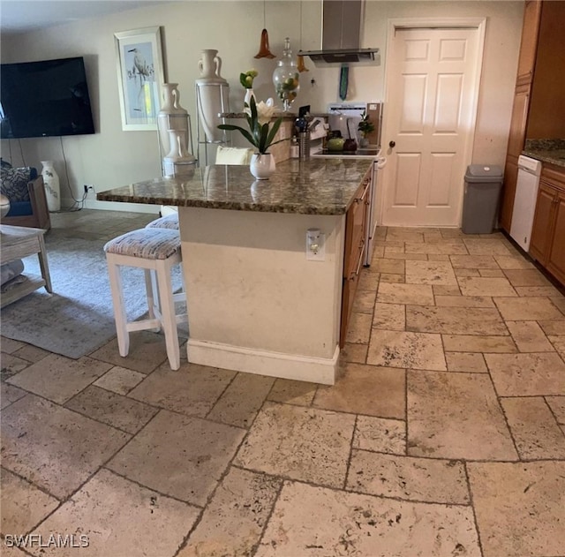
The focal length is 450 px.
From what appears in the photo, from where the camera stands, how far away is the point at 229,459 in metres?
1.66

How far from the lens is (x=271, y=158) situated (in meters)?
2.29

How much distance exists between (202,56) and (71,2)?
168cm

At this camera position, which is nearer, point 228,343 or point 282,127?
point 228,343

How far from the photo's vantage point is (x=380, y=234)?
4.82m

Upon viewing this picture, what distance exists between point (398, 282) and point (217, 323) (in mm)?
1716

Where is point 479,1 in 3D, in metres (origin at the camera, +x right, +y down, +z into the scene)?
(1.90, -2.67, 4.32)

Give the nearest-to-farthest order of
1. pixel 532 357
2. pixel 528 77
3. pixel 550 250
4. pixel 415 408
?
pixel 415 408
pixel 532 357
pixel 550 250
pixel 528 77

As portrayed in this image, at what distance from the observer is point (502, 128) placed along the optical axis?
15.1ft

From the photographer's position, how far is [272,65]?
500 centimetres

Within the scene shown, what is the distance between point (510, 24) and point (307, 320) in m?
4.06

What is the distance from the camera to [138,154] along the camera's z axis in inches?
235

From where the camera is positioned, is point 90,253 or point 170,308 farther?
point 90,253

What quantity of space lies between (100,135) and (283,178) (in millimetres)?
4734

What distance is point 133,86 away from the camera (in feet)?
18.7

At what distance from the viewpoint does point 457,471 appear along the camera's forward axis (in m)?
1.59

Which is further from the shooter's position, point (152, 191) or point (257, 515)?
point (152, 191)

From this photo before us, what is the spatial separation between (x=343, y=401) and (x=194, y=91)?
180 inches

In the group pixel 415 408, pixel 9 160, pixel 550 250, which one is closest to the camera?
pixel 415 408

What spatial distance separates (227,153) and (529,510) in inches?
141

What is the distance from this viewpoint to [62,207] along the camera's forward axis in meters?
6.57

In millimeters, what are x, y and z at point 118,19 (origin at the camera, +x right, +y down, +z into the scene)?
(-2015, -3182, 5523)

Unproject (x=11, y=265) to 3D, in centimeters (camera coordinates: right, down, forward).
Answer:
(-190, -9, 314)
